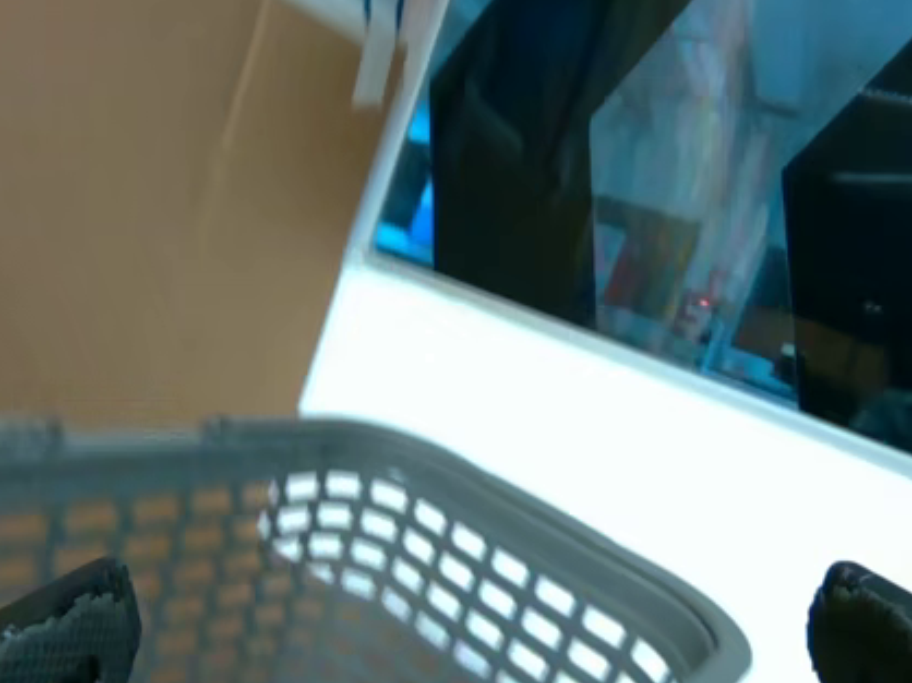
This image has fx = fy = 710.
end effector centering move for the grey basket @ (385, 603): 59 millimeters left, then 303 millimeters down
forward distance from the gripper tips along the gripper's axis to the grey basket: 294 millimeters
